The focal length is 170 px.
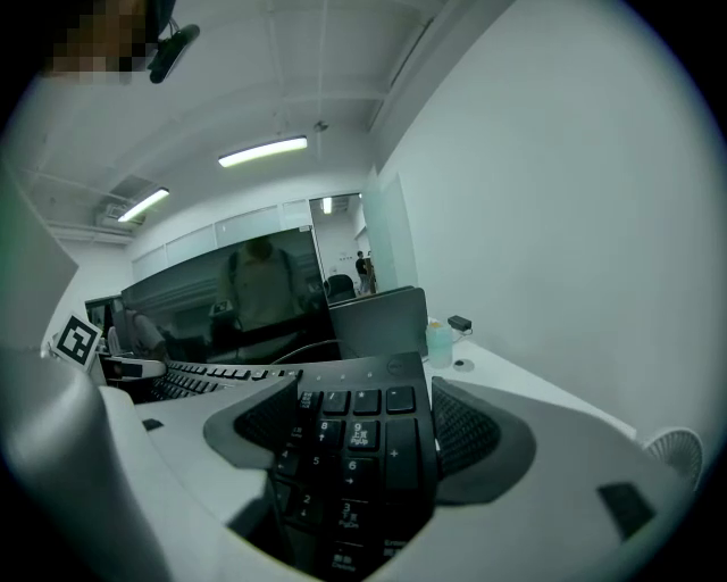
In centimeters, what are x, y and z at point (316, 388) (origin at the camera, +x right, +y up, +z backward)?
(-3.0, -6.2, -10.1)

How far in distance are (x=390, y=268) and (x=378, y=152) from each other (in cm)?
212.4

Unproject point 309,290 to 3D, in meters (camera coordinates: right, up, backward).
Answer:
(-0.113, 0.006, -0.355)

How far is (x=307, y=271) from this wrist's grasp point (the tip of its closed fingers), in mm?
289

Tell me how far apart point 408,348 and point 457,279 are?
1.135 meters

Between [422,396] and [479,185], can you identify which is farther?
[479,185]

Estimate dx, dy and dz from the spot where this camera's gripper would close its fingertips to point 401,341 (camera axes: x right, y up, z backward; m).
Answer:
(0.126, -0.094, -0.396)

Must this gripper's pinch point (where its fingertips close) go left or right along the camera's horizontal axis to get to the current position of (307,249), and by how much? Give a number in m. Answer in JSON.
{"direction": "left", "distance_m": 0.112}

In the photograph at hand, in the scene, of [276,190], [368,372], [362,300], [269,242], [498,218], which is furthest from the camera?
[276,190]

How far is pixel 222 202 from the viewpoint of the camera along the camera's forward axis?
2.102 metres

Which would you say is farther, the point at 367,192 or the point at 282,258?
the point at 367,192

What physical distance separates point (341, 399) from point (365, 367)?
25mm

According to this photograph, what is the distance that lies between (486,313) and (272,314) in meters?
1.359

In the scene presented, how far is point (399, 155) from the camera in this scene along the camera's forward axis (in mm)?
1708

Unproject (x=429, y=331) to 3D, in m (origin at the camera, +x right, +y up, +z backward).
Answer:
(0.197, -0.111, -0.474)

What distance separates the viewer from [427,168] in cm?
134.1

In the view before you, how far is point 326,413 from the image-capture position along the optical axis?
87 millimetres

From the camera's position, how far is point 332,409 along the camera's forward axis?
3.42 inches

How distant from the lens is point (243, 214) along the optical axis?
2241 millimetres

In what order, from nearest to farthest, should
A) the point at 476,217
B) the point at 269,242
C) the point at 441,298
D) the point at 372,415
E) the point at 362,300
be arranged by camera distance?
1. the point at 372,415
2. the point at 269,242
3. the point at 362,300
4. the point at 476,217
5. the point at 441,298

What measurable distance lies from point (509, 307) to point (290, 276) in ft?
4.095

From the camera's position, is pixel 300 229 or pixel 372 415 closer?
pixel 372 415

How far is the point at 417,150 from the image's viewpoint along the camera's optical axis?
1384mm

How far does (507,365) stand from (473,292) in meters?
0.976

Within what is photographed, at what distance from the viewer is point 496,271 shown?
0.962 m

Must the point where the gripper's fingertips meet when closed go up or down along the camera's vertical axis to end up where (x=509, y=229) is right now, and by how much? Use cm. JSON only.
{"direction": "up", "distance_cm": 43.8}

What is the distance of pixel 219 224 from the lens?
2.166 metres
